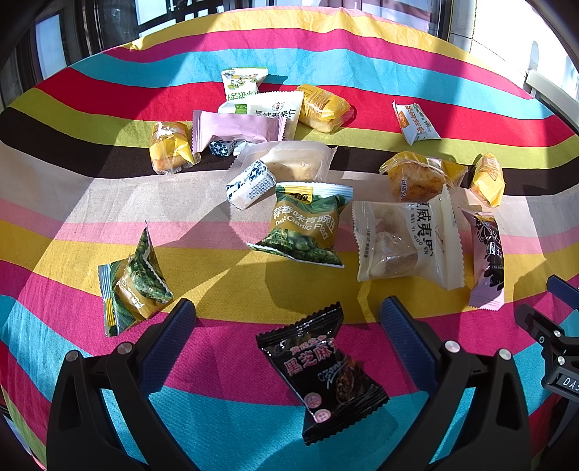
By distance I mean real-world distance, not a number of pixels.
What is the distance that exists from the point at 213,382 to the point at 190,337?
2.8 cm

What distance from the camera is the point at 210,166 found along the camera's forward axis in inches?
7.49

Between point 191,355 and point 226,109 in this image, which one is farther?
point 226,109

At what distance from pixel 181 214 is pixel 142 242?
0.054 metres

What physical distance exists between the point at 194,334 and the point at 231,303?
0.089 feet

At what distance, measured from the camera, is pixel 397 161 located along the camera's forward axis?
0.137 metres

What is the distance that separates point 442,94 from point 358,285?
32.2cm

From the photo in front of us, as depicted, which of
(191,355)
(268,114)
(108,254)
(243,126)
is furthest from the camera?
(268,114)

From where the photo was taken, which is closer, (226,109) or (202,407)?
(202,407)

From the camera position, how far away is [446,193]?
107 millimetres

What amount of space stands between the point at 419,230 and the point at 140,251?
0.150 metres

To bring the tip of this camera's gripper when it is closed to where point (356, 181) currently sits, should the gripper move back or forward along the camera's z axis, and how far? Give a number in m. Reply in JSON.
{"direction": "forward", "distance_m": 0.045}

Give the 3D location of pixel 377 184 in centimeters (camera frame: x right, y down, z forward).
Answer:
(7.5, -4.6, 17.4)

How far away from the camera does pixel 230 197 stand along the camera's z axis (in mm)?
146

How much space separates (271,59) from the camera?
0.754 ft

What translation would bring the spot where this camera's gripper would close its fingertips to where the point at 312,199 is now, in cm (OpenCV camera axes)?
(1.6, -6.0, 1.3)

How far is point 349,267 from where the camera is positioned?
0.128 metres

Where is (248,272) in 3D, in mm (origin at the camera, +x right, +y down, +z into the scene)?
(-23, 20, 127)

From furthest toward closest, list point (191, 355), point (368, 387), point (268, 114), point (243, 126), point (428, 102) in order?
point (428, 102)
point (268, 114)
point (243, 126)
point (191, 355)
point (368, 387)

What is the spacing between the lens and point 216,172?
0.184 metres

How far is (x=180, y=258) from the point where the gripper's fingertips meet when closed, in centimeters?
7.3

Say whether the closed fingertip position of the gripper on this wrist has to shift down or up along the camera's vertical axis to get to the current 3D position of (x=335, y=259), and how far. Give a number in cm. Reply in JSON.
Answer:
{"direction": "up", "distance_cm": 2.4}

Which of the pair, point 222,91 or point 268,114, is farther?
point 222,91

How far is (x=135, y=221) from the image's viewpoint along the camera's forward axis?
152 millimetres

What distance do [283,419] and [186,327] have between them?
0.215 ft

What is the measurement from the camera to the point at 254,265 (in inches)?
5.10

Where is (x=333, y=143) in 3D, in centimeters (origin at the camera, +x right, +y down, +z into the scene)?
(4.6, -9.8, 21.2)
